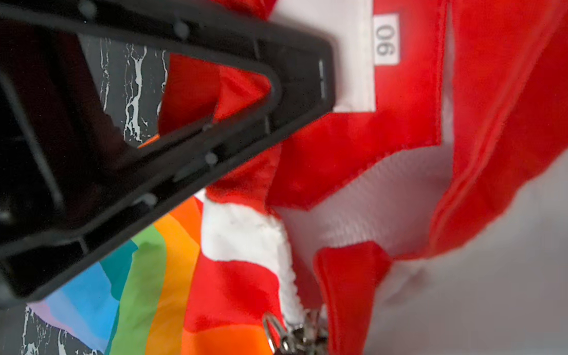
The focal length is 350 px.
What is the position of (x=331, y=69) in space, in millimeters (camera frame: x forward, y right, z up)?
(73, 10, 22)

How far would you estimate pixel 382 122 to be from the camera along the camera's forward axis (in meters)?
0.077

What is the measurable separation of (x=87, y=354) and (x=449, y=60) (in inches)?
14.34

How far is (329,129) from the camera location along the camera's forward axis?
0.265 ft

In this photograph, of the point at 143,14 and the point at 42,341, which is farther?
the point at 42,341

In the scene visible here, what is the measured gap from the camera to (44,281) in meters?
0.071

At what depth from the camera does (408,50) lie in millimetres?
70

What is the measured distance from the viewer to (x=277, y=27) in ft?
0.227

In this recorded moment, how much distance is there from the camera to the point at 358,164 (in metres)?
0.083

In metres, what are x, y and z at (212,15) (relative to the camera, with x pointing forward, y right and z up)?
(0.067, -0.013, 0.029)

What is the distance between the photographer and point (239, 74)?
0.256ft

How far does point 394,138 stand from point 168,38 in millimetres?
52

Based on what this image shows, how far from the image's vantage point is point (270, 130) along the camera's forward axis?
77 millimetres

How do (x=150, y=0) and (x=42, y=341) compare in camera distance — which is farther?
(x=42, y=341)

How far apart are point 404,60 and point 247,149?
0.039 m

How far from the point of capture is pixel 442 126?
75 millimetres

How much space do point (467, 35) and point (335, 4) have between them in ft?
0.089

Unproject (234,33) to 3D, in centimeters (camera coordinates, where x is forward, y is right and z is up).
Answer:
(7.0, -1.0, 2.7)

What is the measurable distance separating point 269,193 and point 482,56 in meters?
0.055
